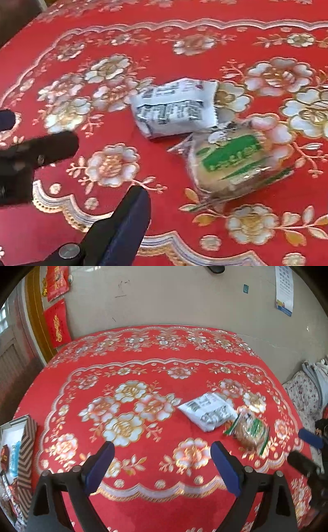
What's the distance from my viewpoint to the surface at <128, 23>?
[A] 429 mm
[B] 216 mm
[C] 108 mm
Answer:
[A]
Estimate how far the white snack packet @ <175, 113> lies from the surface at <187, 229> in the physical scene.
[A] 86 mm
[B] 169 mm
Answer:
[A]
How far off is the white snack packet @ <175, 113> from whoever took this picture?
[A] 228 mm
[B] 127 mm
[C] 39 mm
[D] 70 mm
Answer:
[A]
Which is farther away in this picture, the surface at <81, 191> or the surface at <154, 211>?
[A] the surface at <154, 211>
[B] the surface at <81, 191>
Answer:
[B]
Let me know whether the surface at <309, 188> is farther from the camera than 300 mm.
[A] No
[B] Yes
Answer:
[A]
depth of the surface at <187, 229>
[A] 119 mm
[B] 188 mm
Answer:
[B]
